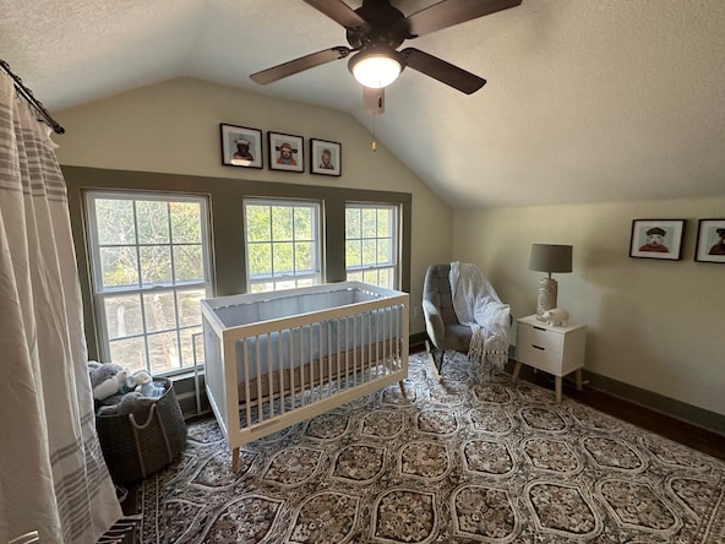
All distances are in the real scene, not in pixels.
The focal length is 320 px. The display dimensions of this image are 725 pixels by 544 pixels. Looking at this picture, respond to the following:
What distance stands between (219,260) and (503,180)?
2493 millimetres

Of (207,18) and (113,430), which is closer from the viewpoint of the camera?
(207,18)

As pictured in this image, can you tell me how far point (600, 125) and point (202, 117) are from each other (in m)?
2.62

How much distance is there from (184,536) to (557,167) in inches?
126

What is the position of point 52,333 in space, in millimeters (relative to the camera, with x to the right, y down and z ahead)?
(-1084, 214, 1153)

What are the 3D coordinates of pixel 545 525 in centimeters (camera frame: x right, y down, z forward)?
(86, 118, 152)

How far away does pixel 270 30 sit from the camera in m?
1.60

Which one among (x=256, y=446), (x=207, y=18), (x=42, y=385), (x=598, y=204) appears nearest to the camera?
(x=42, y=385)

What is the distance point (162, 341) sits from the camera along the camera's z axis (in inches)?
93.4

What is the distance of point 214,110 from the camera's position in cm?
231

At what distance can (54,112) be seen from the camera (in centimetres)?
186

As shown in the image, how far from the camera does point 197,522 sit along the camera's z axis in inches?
62.4

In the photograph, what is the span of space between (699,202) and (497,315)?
1.57m

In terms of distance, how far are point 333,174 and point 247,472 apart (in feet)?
7.50

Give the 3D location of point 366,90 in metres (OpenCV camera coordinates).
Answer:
(0.02, -0.89, 1.54)

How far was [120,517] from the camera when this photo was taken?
1537mm

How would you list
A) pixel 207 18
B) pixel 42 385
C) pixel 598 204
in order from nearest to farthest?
pixel 42 385
pixel 207 18
pixel 598 204

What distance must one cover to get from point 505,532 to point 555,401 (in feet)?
4.54

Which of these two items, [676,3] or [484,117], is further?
[484,117]

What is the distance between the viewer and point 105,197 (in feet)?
6.82

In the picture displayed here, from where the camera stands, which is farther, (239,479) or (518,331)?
(518,331)

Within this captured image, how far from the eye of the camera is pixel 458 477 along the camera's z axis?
1.81m

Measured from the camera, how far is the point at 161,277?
2315mm
